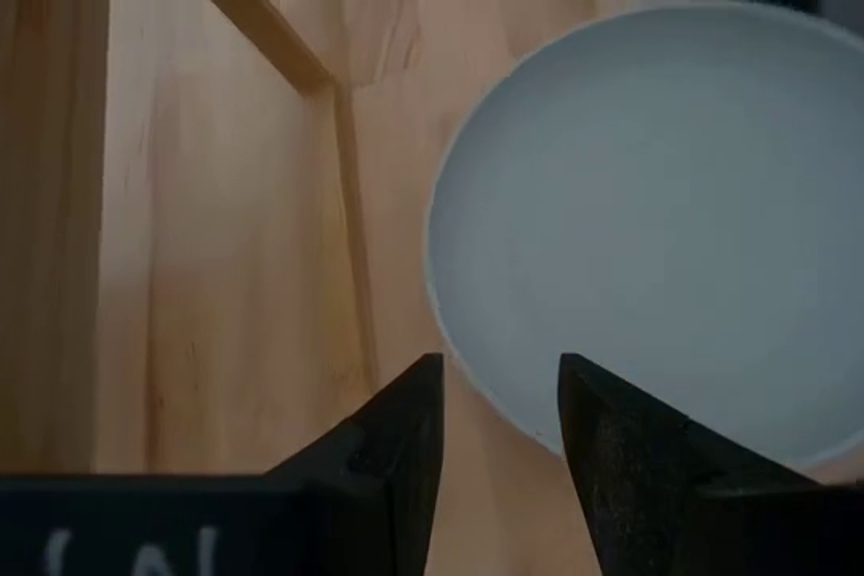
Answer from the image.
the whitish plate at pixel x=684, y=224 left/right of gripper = right
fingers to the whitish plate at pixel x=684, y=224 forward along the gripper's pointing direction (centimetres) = 12.5
